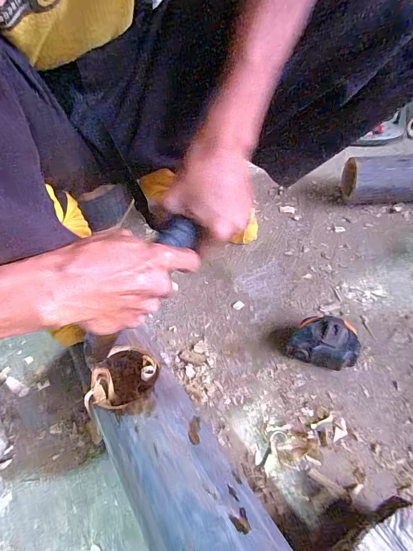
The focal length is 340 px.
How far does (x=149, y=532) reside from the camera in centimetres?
20.8

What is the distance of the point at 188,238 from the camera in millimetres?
312

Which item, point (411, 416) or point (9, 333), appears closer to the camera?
point (9, 333)

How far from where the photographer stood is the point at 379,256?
0.512 m

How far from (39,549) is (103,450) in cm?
8.9

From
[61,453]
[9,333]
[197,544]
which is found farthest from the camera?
[61,453]

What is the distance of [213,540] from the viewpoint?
18.7cm

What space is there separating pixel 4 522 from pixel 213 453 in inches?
8.67

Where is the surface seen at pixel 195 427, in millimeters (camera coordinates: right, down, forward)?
(-8, 114, 252)

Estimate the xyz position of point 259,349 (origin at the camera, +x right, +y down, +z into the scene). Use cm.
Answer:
(6.3, 8.9, 40.9)

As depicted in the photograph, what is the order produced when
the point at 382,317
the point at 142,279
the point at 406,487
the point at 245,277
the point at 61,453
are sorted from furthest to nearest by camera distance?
the point at 245,277
the point at 382,317
the point at 61,453
the point at 406,487
the point at 142,279

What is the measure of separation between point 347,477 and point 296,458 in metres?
0.046

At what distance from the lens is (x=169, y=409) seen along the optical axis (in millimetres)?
257

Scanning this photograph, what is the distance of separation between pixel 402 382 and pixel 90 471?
335 millimetres

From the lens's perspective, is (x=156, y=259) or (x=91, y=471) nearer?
(x=156, y=259)

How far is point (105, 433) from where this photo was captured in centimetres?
26.6

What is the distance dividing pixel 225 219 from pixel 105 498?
278mm

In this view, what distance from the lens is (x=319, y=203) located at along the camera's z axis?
24.41 inches

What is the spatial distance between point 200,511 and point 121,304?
0.146 m

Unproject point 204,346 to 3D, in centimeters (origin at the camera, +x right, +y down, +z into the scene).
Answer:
(-0.3, 8.7, 41.8)

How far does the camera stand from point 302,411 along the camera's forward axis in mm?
351

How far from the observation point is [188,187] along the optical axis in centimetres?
30.5
